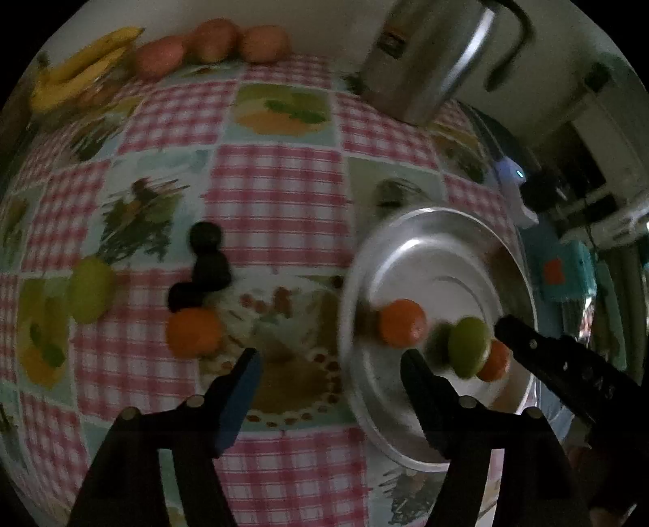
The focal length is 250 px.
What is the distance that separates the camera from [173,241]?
16.6 centimetres

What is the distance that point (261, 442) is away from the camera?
5.87 inches

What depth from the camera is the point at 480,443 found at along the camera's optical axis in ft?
0.171

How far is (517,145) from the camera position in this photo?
1.281 feet

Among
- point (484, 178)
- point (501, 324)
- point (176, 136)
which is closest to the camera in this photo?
point (501, 324)

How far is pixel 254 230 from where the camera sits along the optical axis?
7.27 inches

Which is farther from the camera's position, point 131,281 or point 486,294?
point 486,294

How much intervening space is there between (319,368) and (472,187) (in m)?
0.287

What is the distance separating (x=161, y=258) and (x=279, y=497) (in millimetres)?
206

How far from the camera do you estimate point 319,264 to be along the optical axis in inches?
7.56

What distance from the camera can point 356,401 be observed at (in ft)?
0.465

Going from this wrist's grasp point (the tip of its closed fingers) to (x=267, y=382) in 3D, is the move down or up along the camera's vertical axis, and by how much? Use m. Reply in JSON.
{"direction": "down", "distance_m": 0.034}

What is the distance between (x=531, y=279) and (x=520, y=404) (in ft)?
0.601

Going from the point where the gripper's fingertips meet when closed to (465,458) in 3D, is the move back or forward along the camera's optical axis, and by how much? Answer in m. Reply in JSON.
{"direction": "back", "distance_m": 0.082}

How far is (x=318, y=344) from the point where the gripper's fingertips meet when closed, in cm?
4.8

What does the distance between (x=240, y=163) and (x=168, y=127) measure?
10.9 centimetres

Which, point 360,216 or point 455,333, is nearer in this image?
point 455,333

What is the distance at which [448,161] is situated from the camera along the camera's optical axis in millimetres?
269

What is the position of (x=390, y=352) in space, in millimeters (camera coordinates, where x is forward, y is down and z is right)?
(188, 53, 49)

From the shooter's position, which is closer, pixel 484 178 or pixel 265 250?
pixel 265 250

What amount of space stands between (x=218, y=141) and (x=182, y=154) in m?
0.037

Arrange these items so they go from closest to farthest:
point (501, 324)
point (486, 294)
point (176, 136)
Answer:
1. point (501, 324)
2. point (176, 136)
3. point (486, 294)

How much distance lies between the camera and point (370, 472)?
15.9 centimetres

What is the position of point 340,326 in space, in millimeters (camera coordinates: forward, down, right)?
(151, 25, 7)

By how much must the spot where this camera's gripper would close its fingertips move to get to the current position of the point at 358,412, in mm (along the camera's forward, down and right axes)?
(10, 45, 19)

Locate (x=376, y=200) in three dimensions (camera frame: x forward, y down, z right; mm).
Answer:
(221, -79, 44)

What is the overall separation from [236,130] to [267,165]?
0.060 meters
